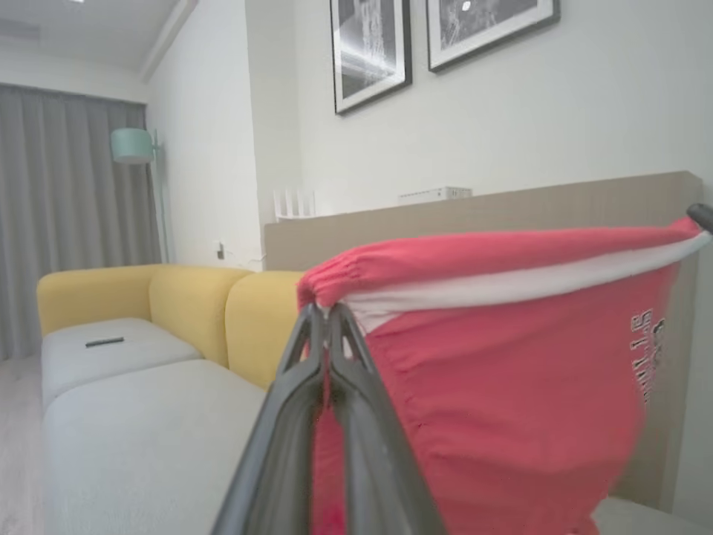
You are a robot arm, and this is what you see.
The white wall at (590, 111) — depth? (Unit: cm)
Roughly 98.1 cm.
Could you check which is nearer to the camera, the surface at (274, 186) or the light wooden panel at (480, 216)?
The light wooden panel at (480, 216).
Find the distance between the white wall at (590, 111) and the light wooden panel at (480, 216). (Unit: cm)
Roughly 40.0 cm.
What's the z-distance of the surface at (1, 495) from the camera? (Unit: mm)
Roughly 1001 mm.
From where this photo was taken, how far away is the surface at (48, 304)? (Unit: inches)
Roughly 78.5 in.
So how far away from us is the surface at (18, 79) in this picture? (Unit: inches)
Roughly 95.4 in.
